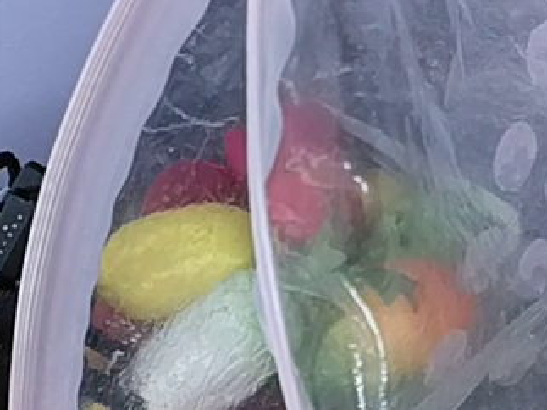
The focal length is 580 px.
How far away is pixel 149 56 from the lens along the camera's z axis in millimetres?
88

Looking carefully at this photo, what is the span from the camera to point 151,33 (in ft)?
0.281

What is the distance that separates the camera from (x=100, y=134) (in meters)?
0.090

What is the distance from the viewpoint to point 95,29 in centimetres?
72.0

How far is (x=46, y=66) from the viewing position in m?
0.688

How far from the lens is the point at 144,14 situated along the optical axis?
0.273 feet
